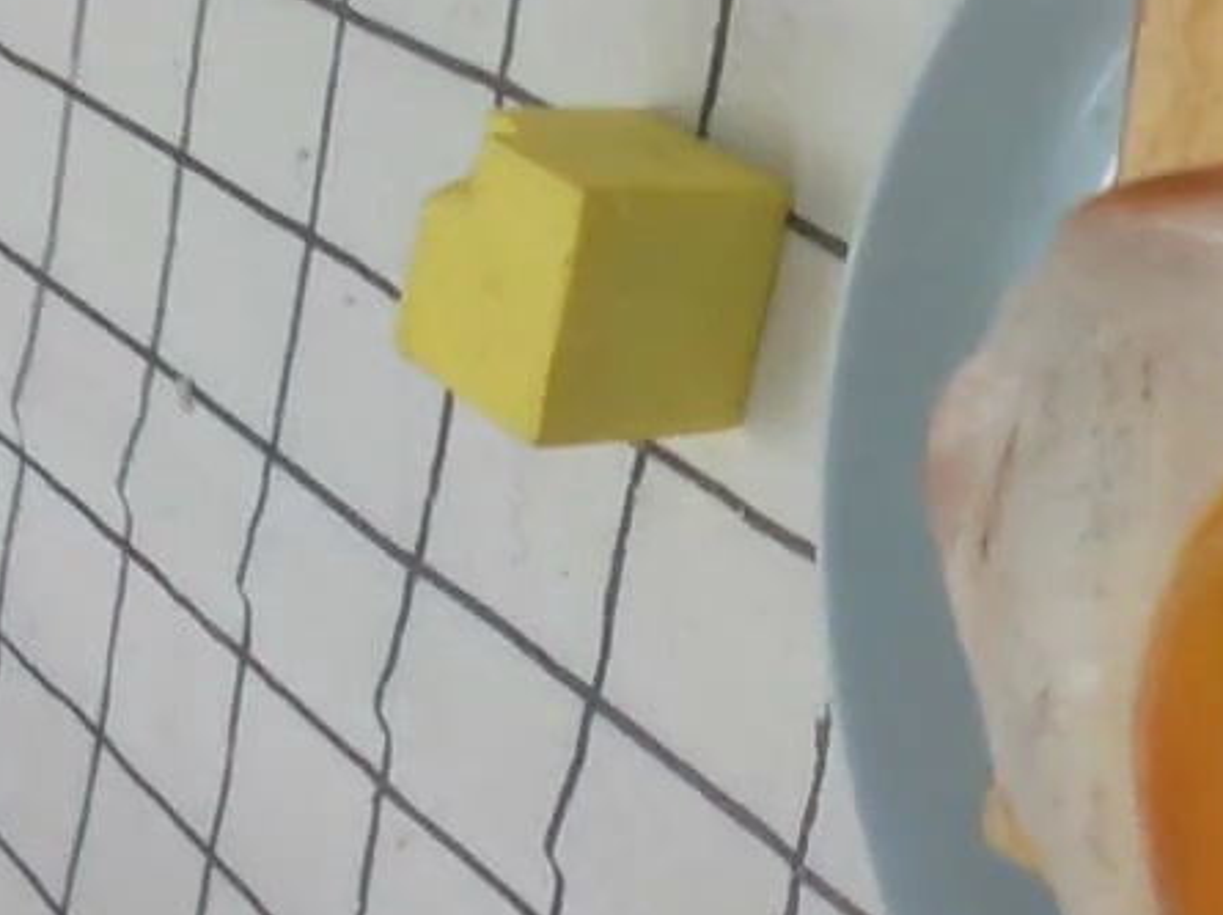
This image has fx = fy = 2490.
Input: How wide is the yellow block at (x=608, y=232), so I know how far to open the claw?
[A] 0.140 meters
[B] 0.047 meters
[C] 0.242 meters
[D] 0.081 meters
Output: B
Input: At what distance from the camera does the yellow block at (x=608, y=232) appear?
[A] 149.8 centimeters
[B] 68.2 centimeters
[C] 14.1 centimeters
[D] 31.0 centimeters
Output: D
